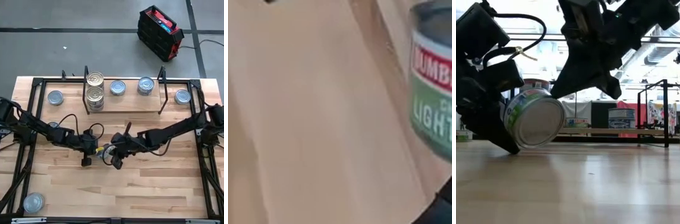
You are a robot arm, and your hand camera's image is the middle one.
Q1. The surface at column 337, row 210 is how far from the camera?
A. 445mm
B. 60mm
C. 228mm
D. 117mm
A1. C. 228mm

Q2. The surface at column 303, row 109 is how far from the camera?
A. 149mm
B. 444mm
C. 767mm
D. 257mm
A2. D. 257mm

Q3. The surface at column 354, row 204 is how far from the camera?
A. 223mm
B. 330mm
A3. A. 223mm

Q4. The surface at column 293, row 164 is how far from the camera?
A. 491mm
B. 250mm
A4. B. 250mm

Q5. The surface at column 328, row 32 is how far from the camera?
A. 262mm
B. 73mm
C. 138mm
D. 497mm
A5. A. 262mm

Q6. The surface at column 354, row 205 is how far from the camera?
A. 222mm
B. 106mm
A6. A. 222mm

